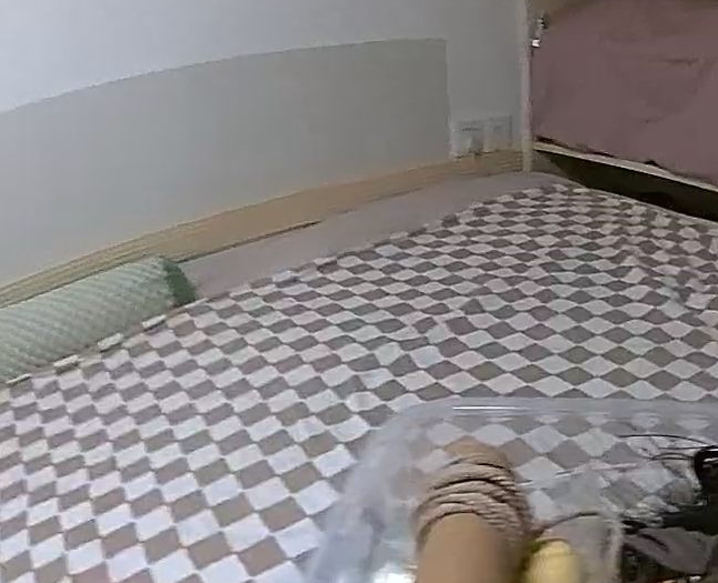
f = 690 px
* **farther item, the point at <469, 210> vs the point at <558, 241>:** The point at <469, 210>
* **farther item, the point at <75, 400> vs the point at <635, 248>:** The point at <635, 248>
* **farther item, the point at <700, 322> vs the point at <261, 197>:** The point at <261, 197>
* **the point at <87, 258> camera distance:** 45.8 inches
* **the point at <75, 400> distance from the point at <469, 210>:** 33.1 inches
